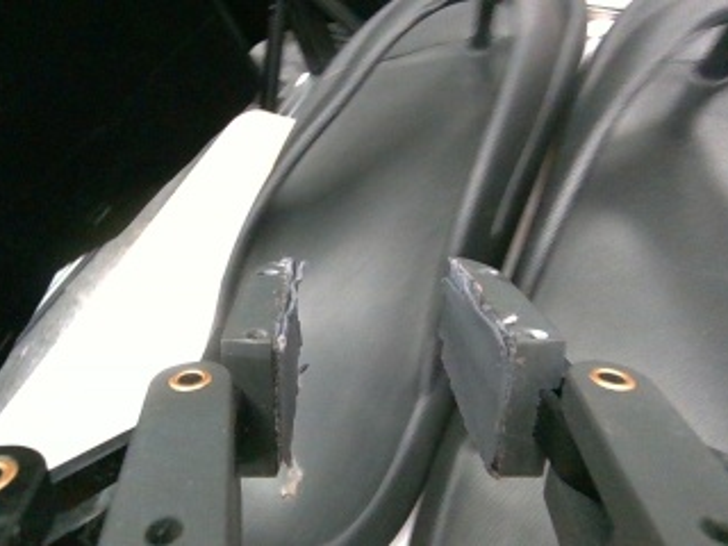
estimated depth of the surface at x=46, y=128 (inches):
38.0
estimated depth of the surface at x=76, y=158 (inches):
41.0
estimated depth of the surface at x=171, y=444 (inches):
2.3
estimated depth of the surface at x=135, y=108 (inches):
44.2
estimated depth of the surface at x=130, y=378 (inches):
16.3
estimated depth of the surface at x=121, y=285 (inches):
18.4
